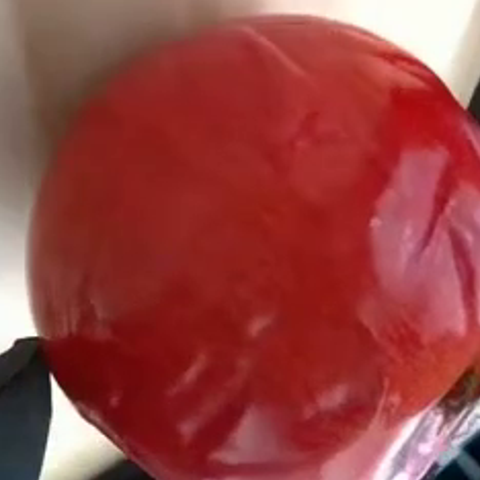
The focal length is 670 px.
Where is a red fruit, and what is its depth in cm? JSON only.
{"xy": [284, 275], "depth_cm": 8.0}
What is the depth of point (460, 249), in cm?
8.5
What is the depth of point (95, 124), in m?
0.092
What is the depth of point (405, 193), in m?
0.082
